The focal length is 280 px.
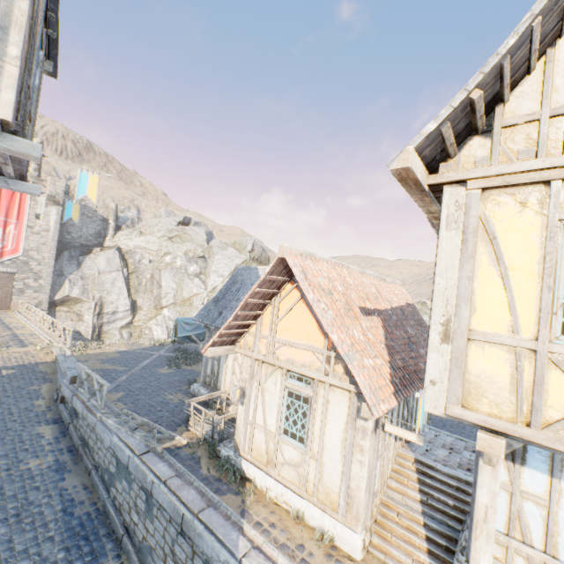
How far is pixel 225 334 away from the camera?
782 cm

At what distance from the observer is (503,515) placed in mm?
4730

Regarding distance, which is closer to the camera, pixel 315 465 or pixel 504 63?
pixel 504 63

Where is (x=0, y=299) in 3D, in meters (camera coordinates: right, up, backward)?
(-28.78, -1.76, -28.83)

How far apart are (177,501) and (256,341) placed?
414cm

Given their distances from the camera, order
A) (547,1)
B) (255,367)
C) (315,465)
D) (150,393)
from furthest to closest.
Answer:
1. (150,393)
2. (255,367)
3. (315,465)
4. (547,1)

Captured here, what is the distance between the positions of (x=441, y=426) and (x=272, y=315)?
10818mm

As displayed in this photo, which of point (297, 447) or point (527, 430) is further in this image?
point (297, 447)

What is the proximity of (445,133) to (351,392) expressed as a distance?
206 inches

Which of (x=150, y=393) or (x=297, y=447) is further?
(x=150, y=393)

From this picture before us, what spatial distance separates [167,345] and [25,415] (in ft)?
35.6

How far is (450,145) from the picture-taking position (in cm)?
356

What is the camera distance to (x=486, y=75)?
3.01 metres

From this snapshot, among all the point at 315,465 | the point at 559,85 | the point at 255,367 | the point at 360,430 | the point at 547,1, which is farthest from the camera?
the point at 255,367

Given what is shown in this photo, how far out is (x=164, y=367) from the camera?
54.9 feet

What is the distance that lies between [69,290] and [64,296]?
2.69ft

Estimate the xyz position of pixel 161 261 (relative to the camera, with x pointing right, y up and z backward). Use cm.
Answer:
(-1636, 282, -3834)

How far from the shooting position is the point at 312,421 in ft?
22.6

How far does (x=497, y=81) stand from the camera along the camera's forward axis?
3176 mm

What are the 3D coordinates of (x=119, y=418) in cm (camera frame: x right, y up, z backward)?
(-574, -481, -996)

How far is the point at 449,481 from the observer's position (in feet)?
21.8

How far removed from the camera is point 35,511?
328 inches

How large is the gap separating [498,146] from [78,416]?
15188mm
